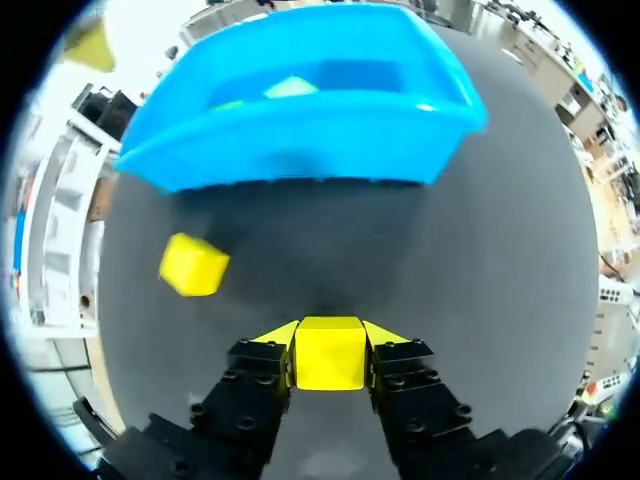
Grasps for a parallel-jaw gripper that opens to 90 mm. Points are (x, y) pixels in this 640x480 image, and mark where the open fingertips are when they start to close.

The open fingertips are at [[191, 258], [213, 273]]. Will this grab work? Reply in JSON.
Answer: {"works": false, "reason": "too_narrow"}

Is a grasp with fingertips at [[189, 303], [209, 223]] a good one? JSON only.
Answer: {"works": true}

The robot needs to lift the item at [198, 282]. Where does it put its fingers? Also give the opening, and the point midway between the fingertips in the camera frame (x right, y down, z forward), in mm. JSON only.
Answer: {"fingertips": [[179, 293], [232, 232]], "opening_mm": 69, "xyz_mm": [-92, 15, 131]}

